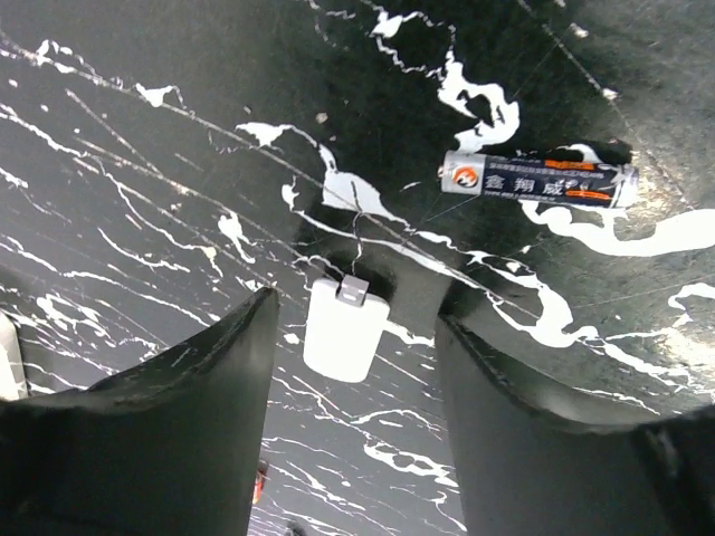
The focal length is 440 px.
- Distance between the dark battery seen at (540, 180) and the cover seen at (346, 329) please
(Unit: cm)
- I'd say 8.6 cm.
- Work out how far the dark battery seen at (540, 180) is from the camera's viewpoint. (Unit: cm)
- The camera is 9.8 cm from the dark battery seen at (540, 180).
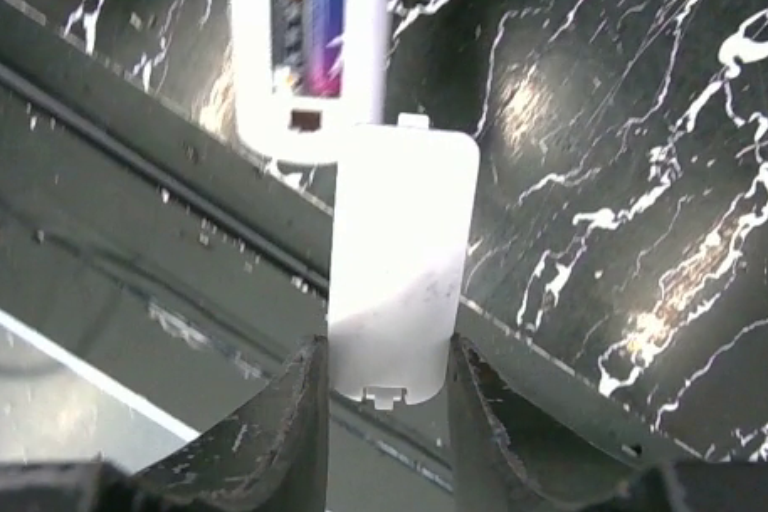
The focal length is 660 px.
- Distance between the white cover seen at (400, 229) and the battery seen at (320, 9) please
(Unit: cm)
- I'd say 8.2 cm.
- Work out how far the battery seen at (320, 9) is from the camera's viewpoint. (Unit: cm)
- The camera is 18.1 cm from the battery seen at (320, 9).
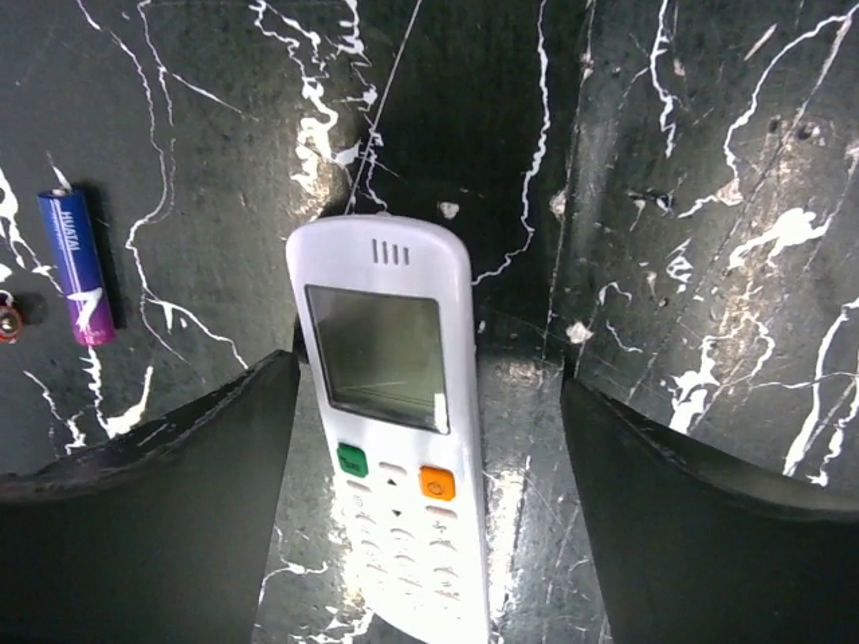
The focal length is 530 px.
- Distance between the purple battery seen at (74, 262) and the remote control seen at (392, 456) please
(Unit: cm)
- I'd say 9.9 cm.
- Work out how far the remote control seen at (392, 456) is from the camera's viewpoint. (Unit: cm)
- The camera is 13.7 cm from the remote control seen at (392, 456).
